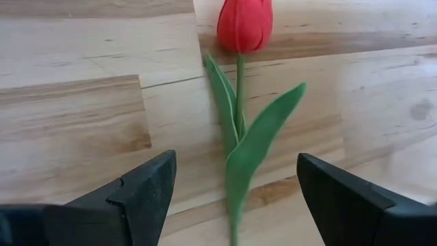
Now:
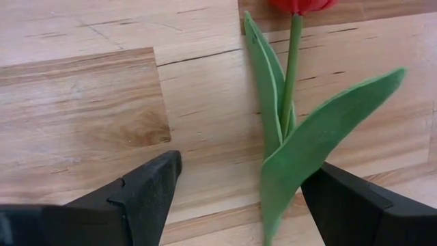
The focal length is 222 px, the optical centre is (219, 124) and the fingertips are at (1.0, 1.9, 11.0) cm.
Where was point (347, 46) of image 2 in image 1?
[276, 75]
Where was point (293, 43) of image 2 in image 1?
[240, 72]
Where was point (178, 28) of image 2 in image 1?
[157, 61]
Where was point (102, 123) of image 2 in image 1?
[94, 133]
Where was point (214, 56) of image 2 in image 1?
[184, 81]
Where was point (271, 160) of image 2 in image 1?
[233, 154]
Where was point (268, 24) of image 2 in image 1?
[222, 60]
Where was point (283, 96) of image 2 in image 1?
[235, 108]
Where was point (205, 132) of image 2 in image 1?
[179, 139]
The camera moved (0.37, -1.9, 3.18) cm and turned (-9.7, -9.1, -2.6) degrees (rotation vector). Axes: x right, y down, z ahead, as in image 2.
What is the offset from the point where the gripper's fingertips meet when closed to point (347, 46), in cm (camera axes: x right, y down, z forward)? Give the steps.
Same point in image 1: (276, 75)
Lens distortion: small
Corrected for the turn = (276, 75) rotated by (9.7, 9.1, 2.6) degrees = (323, 33)
Parallax in x = 323 - 347 = -24 px
Pixels from centre = 323 - 219 = 104 px
Depth = (focal length · move right - pixels from centre · move ahead) / parallax = (222 · 0.37 - 104 · 3.18) / (-24) = (82.14 - 330.72) / (-24) = -248.58 / (-24) = 10.4 cm
Right of the camera = (x - centre x) · depth / focal length = (347 - 219) · 10.4 / 222 = 6.0 cm
Down from the camera = (y - centre y) · depth / focal length = (46 - 124) · 10.4 / 222 = -3.7 cm
Offset = (right, down, depth) - fingertips = (6.0, -3.7, 10.4) - (1.0, 1.9, 11.0) = (5.0, -5.6, -0.6) cm
Between the fingers? no
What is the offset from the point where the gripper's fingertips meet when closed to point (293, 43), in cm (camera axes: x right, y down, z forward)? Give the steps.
Same point in image 1: (240, 72)
Lens distortion: small
Corrected for the turn = (240, 72) rotated by (9.7, 9.1, 2.6) degrees = (282, 30)
Parallax in y = 30 - 43 = -13 px
Pixels from centre = 30 - 124 = -94 px
Depth = (focal length · move down - pixels from centre · move ahead) / parallax = (222 · (-1.9) - (-94) · 3.18) / (-13) = (-421.8 - (-298.92)) / (-13) = -122.88 / (-13) = 9.5 cm
Right of the camera = (x - centre x) · depth / focal length = (293 - 219) · 9.5 / 222 = 3.2 cm
Down from the camera = (y - centre y) · depth / focal length = (43 - 124) · 9.5 / 222 = -3.5 cm
Offset = (right, down, depth) - fingertips = (3.2, -3.5, 9.5) - (1.0, 1.9, 11.0) = (2.2, -5.4, -1.5) cm
Between the fingers? no
